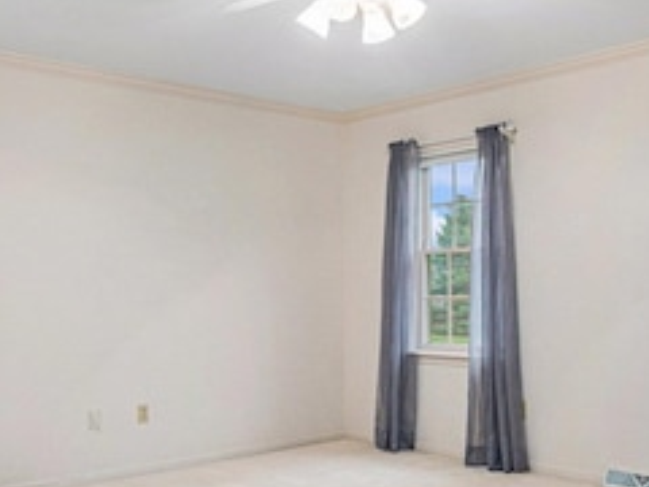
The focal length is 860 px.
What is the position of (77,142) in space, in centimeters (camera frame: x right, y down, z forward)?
(-151, -61, 547)

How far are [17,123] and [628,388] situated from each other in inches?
154

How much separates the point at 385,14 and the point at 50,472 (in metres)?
3.40

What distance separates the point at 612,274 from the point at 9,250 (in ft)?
11.6

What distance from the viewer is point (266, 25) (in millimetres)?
4614

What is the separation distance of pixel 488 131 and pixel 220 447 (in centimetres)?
282

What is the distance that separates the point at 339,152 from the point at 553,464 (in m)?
2.96

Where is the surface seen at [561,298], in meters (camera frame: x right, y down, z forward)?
(1.48, 0.35, 5.25)

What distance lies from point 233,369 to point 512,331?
1982mm

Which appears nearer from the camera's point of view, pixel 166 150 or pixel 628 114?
pixel 628 114

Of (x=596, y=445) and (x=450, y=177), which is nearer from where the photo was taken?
(x=596, y=445)

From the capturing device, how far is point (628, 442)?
4857mm

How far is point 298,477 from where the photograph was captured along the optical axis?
17.4 feet

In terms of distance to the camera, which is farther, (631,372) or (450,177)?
(450,177)

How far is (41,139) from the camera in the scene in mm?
5342

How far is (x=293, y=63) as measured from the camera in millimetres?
5332

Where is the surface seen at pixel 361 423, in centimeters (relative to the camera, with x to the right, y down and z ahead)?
(30, 140, 660)

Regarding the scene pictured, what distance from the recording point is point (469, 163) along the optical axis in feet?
19.9

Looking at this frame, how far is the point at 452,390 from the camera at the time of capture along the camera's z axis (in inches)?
234

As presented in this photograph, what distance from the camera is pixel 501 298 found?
545 centimetres

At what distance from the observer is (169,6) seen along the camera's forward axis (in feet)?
14.2
